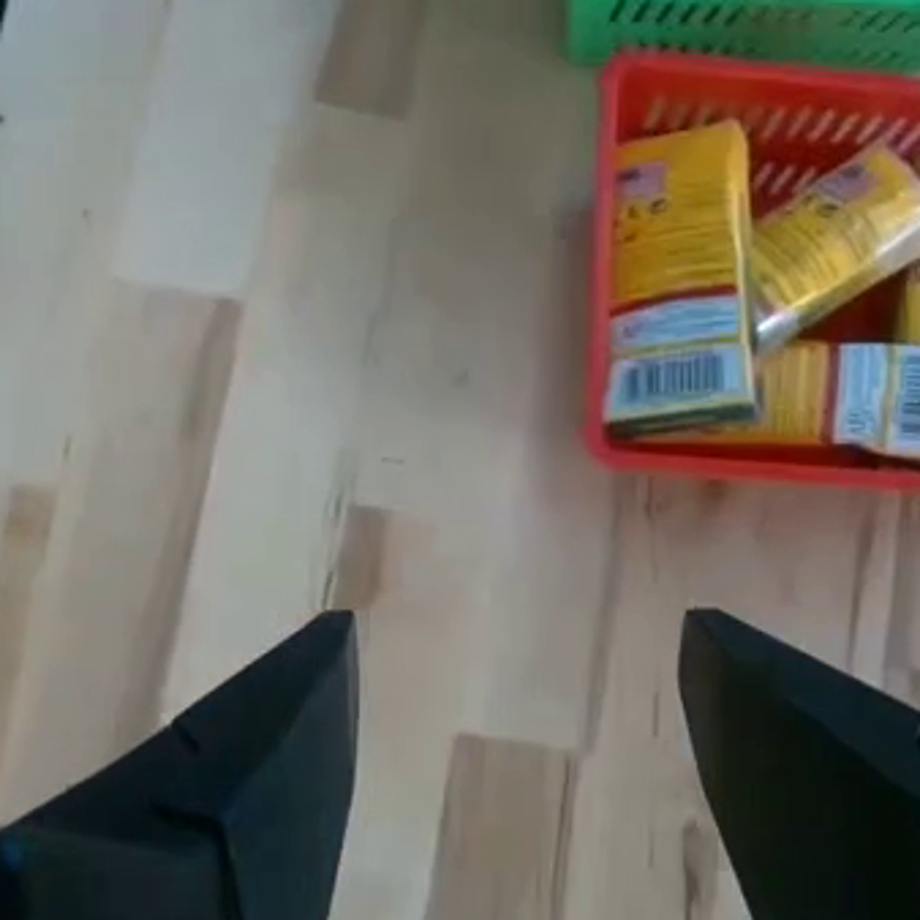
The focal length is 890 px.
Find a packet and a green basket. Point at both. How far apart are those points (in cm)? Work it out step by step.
Packet: pixel (681, 382), depth ≈ 21.6 cm
Green basket: pixel (875, 44), depth ≈ 26.3 cm
Offset in the image plane ≈ 12.8 cm
Depth offset = 26.3 − 21.6 = 4.7 cm
Straight-line distance = √(offset in the image plane² + depth offset²) = √(12.8² + 4.7²) = 13.6 cm
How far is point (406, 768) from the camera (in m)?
0.266
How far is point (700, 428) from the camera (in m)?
0.219
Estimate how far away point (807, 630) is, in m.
0.279
